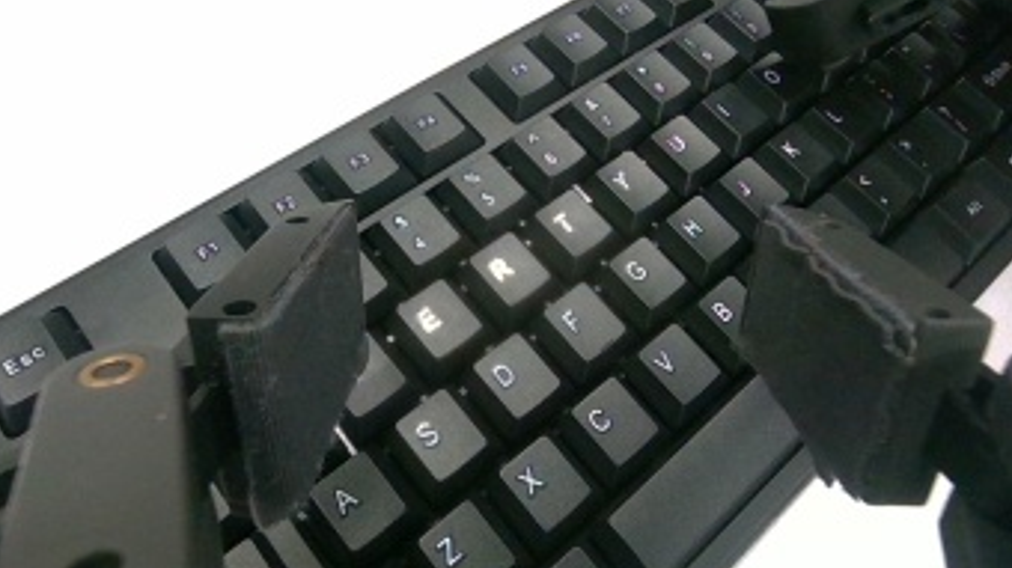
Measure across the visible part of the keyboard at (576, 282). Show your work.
Real size ≈ 13.1 cm
Opposite edges: (455, 66), (733, 564)
Apparent size = √((733 − 455)² + (564 − 66)²) = 570 px
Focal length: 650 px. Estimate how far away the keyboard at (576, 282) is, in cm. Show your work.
Depth = focal length × real size / apparent size = 650 × 13.1 / 570 = 14.9 cm
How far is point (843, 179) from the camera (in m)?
0.160
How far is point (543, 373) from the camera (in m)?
0.130
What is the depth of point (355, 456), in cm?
11.9
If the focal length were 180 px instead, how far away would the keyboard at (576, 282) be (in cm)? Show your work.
Depth = focal length × real size / apparent size = 180 × 13.1 / 570 = 4.1 cm
